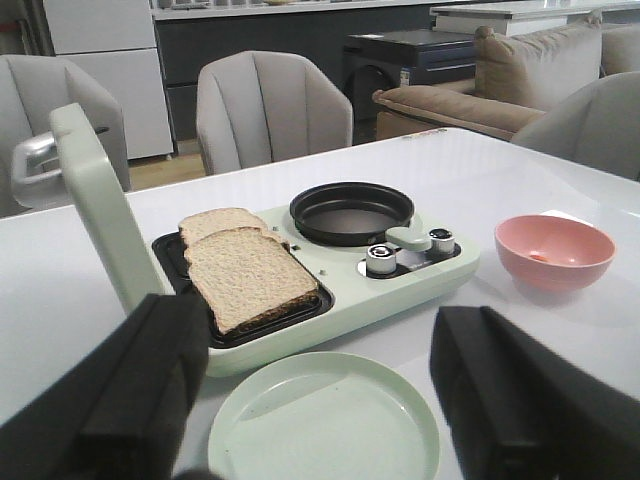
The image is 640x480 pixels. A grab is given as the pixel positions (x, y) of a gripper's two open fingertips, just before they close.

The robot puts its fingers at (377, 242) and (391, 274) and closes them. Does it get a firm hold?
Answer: No

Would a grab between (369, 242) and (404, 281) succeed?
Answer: No

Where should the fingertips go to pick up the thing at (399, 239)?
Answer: [[378, 242], [445, 268]]

